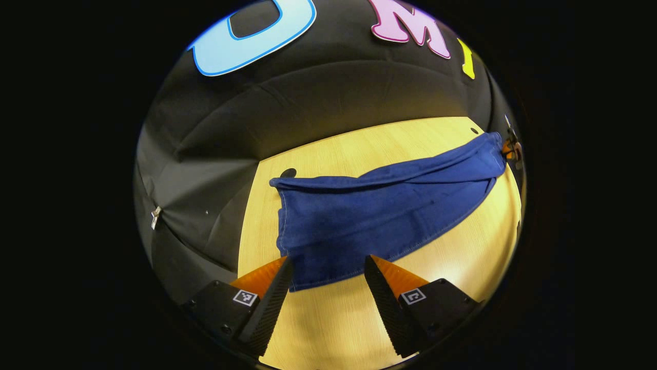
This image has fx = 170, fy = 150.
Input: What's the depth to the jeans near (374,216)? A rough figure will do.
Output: The distance between the camera and the jeans near (374,216) comes out to 298 millimetres.
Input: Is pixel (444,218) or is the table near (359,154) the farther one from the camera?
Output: Measured from the camera, the farther of pixel (444,218) and the table near (359,154) is the table near (359,154).
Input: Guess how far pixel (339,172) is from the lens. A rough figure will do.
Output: The z-distance from the camera to pixel (339,172) is 413 millimetres.
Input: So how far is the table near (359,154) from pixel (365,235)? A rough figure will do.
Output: Straight-line distance, the table near (359,154) to pixel (365,235): 266 millimetres.
